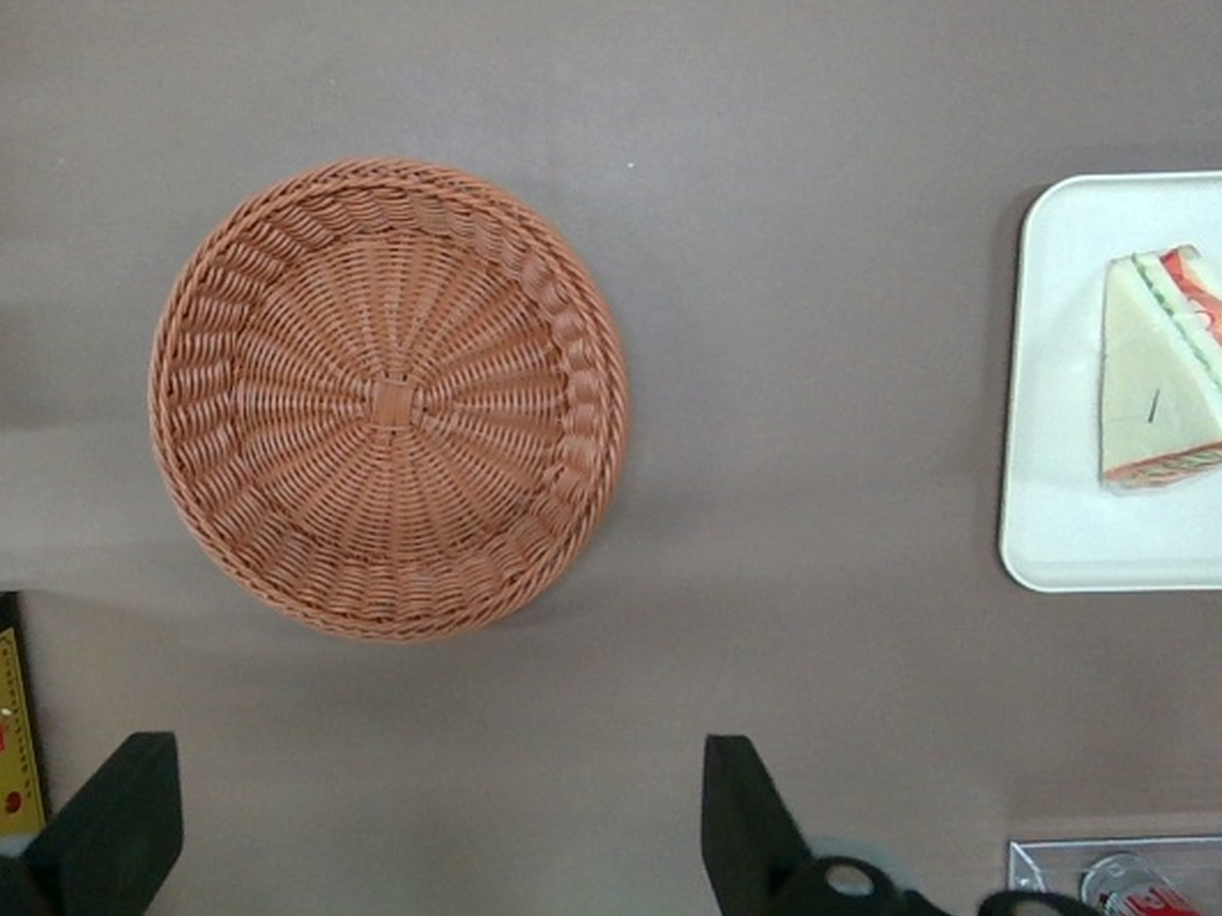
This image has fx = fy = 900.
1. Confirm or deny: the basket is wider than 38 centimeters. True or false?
False.
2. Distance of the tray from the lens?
Roughly 57.4 centimeters.
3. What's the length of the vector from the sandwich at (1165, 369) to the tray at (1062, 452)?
Roughly 8.6 centimeters.
